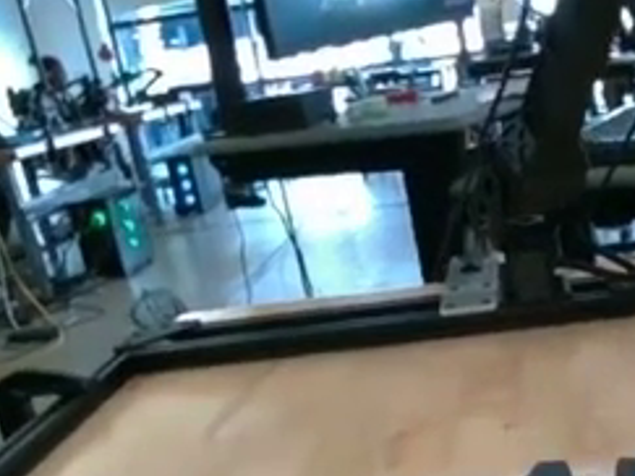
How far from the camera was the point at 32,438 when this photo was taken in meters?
0.658

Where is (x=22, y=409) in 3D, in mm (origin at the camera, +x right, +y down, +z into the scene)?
(-232, 140, 736)

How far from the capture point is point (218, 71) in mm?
1343

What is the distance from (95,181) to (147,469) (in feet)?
14.077

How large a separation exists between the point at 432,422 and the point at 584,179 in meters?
0.240

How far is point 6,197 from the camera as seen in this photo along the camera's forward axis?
4457 millimetres

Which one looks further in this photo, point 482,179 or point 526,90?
point 482,179

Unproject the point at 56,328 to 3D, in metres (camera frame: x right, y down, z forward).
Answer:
(-1.128, 0.416, 4.081)

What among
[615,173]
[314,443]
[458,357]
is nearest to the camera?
[314,443]

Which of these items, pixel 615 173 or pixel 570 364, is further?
pixel 615 173

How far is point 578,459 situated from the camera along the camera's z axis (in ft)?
1.559

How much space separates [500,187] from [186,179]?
460.1cm

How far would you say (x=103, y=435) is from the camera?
67.0 cm

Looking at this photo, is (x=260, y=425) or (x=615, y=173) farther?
(x=615, y=173)

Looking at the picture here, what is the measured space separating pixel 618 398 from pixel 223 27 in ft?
3.083

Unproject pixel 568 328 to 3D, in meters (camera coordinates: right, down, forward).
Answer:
(0.212, 0.075, 0.694)

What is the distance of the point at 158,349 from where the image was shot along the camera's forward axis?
806mm

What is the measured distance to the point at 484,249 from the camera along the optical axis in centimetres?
83.7

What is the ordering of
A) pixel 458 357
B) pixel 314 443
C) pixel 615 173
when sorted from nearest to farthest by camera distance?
pixel 314 443 → pixel 458 357 → pixel 615 173

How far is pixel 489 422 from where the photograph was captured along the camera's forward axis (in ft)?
1.807

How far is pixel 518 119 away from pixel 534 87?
0.039 metres

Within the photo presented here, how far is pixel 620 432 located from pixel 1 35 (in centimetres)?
504.1

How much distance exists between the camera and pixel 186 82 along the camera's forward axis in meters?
5.079
